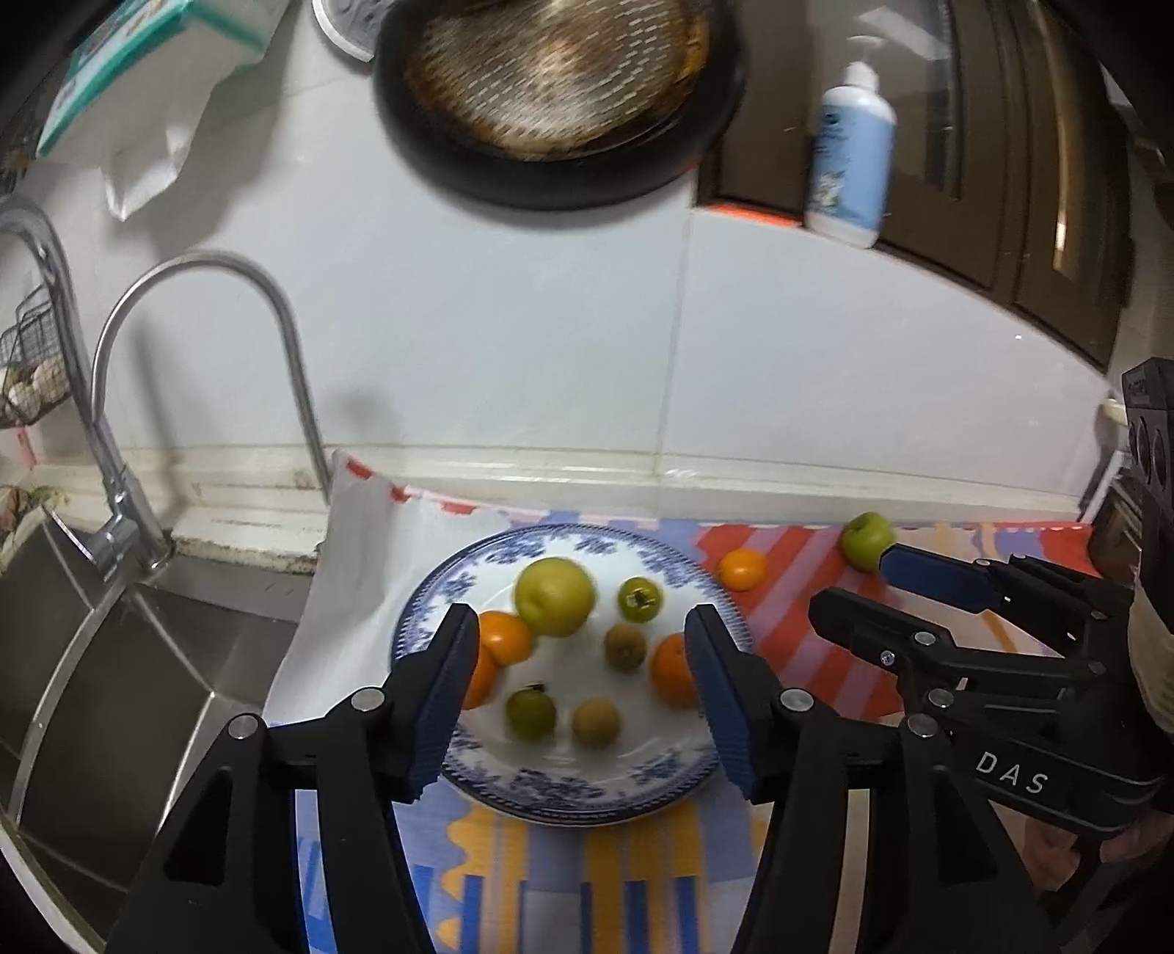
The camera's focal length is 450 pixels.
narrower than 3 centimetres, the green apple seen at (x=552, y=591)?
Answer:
no
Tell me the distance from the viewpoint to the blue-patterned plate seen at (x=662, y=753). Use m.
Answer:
Looks like 0.207 metres.
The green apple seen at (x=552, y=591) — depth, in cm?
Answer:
25.3 centimetres from the camera.
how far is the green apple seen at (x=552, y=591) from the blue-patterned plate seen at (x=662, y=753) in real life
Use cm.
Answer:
About 11.0 centimetres apart.
